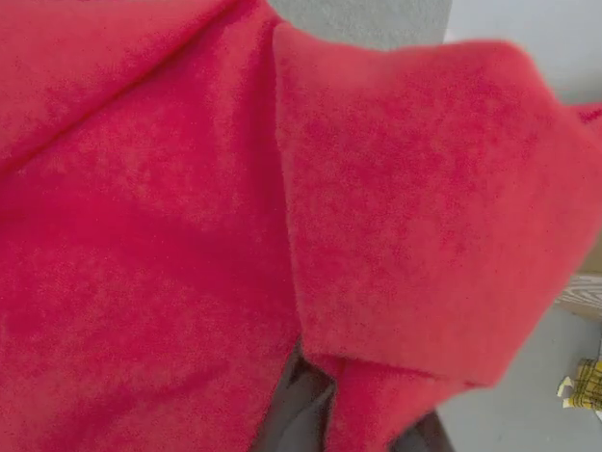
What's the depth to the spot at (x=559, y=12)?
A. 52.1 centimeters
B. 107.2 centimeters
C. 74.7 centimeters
A

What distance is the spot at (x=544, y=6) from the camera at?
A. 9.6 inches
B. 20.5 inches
B

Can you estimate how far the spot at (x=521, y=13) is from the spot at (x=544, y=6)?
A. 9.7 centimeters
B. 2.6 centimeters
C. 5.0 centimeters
B

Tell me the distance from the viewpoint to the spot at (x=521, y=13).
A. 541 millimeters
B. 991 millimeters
A

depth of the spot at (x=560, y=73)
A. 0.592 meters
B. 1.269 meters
A

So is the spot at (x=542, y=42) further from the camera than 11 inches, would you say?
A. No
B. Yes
B

